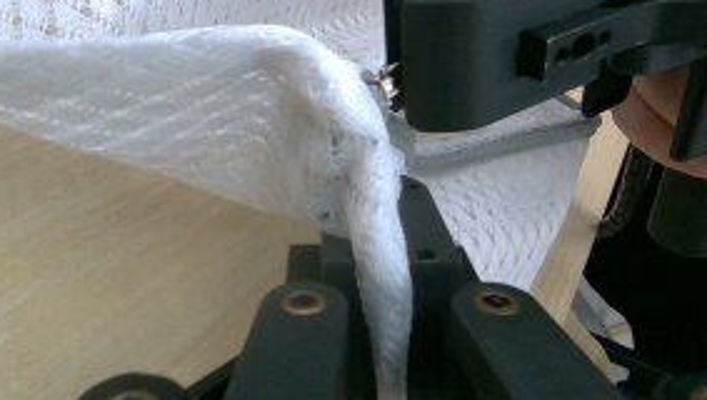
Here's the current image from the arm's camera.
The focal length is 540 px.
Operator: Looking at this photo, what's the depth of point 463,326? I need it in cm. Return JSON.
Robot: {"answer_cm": 6.9}
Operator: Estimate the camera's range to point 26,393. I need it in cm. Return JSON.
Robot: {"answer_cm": 10.3}
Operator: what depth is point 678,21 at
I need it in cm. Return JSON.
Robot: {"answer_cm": 9.9}
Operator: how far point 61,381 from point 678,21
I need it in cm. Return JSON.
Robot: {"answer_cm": 13.7}
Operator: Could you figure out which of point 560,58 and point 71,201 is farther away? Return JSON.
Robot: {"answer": "point 71,201"}
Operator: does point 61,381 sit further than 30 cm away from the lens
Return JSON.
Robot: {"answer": false}
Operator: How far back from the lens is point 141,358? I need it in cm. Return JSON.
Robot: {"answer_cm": 12.1}
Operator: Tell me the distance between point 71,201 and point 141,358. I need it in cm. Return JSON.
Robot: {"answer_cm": 4.0}
